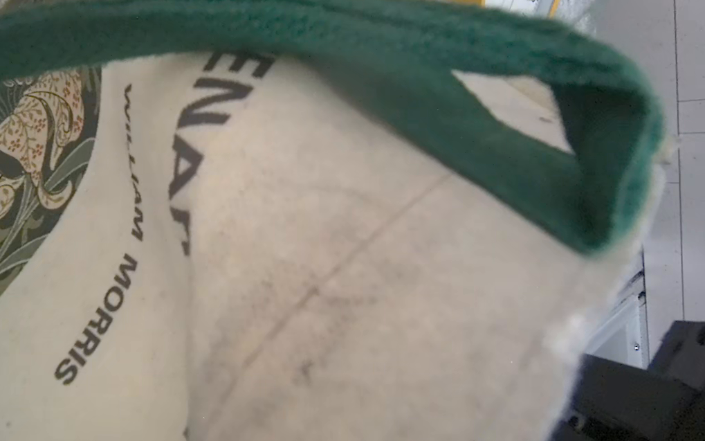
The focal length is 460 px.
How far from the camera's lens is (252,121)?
0.225 feet

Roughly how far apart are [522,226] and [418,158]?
1.4cm

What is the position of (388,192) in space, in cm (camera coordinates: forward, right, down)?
(6.5, 0.4, -0.4)

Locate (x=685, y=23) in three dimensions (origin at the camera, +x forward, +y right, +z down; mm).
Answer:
(689, 391, -232)

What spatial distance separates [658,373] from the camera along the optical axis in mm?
200

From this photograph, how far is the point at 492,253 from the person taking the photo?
0.06 m

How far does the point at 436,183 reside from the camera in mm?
65

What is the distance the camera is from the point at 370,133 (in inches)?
2.71

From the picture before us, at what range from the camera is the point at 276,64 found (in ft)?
0.23

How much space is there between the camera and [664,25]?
2.296 feet

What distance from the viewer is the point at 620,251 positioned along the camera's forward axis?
62 mm

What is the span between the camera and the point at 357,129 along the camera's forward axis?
0.07 metres

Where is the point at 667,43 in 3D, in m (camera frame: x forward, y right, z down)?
(0.706, 0.381, -0.215)
